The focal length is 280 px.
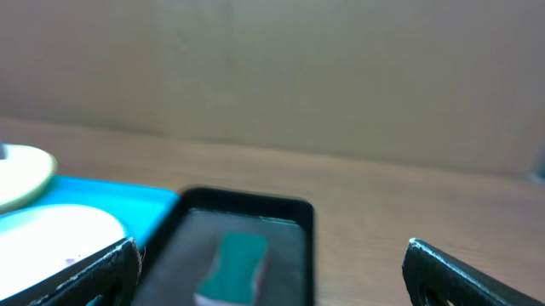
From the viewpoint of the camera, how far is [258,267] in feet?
0.940

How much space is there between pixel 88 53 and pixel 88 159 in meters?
0.248

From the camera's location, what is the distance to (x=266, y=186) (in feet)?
1.601

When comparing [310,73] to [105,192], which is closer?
[105,192]

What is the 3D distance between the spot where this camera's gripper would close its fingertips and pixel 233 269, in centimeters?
20.7

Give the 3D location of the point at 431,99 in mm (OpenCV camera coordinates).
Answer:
(315, -104, 536)

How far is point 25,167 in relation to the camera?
44.9 cm

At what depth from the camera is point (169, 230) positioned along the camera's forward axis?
0.348 metres

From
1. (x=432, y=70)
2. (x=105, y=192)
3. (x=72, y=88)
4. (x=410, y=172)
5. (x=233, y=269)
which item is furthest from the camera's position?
(x=72, y=88)

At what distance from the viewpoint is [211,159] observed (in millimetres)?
569

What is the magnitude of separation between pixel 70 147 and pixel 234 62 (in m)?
0.390

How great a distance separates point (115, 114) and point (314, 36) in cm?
49.7

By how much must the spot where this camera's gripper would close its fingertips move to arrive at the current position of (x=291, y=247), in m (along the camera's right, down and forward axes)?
(0.028, 0.087, 0.256)

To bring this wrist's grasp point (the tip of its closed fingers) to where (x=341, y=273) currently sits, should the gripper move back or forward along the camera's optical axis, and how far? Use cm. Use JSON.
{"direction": "forward", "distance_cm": 22.7}

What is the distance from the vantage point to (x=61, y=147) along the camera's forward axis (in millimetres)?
575

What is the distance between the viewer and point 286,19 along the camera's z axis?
1.688ft

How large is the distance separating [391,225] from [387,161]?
9.20 inches

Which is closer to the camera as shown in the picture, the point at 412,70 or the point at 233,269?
the point at 233,269

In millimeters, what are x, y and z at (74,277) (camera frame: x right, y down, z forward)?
(-47, 30, 66)

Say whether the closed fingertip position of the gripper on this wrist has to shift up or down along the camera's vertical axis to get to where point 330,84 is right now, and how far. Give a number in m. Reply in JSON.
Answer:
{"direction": "up", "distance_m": 0.170}

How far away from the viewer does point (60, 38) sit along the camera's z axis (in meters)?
0.605

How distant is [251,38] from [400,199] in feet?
1.329

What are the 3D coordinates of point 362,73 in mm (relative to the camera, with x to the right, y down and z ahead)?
(179, -153, 536)

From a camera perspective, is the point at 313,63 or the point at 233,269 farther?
the point at 313,63

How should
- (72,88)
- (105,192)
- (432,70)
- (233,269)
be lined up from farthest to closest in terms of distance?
(72,88), (432,70), (105,192), (233,269)

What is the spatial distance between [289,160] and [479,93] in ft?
1.262

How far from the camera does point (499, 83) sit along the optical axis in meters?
0.507
